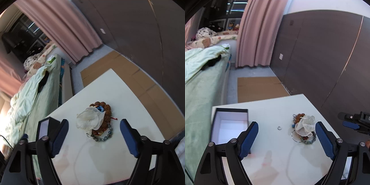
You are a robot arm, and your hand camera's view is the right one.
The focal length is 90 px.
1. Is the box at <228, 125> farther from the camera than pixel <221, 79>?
no
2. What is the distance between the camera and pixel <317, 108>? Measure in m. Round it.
0.80 meters
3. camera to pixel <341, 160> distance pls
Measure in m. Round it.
0.04 meters
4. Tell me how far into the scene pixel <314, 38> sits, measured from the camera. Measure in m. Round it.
0.74 meters
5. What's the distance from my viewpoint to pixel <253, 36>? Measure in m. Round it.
1.25 meters
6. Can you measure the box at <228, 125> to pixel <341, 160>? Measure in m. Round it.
0.29 meters
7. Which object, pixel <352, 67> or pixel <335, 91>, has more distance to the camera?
pixel <335, 91>
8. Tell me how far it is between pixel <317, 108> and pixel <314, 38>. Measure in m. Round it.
0.75 meters
